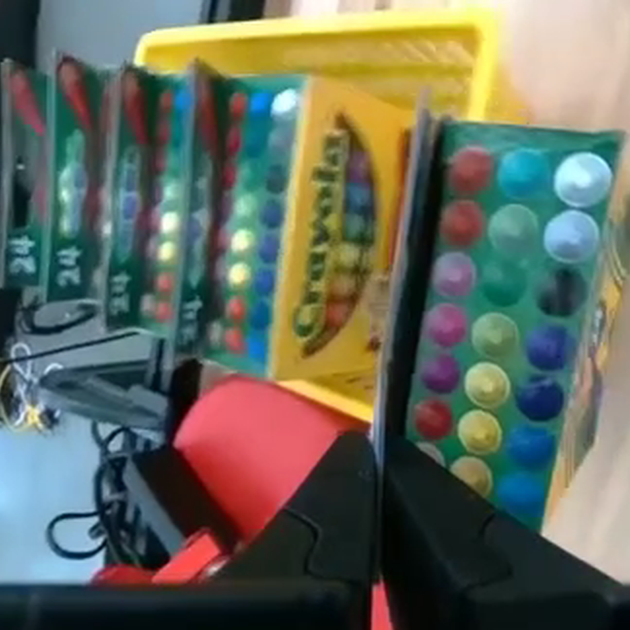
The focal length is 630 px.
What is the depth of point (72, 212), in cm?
19.2
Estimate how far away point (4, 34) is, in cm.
200.1
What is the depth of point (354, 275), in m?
0.166
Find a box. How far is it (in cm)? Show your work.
Location: (314, 133)
Endpoints: (298, 378), (319, 79)
Span in pixels = √((319 - 298)² + (378 - 79)²) = 300 px
Physical span ≈ 7.0 cm
Depth = focal length · physical span / span in pixels = 630 · 7.0 / 300 = 14.7 cm
